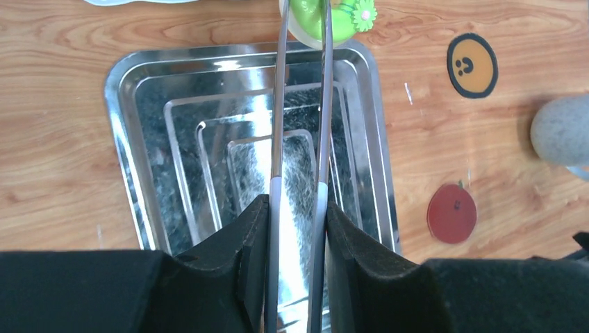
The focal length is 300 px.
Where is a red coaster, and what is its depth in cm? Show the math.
Pixel: (453, 208)
Edges: (439, 239), (464, 189)
Size in the image = sqrt((464 - 439)**2 + (239 - 189)**2) = 56 px
True size ~ 7.4 cm
Depth = focal length * true size / size in the image = 300 * 7.4 / 56 = 39.6 cm
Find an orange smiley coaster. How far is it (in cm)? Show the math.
Pixel: (473, 69)
Edges: (472, 33), (472, 98)
Size in the image = 98 - 33 = 65 px
True size ~ 8.3 cm
Depth = focal length * true size / size in the image = 300 * 8.3 / 65 = 38.3 cm
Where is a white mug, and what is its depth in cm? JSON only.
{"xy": [559, 132], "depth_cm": 38.2}
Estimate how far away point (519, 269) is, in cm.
3.4
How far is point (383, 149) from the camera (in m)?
0.334
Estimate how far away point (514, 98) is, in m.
0.421
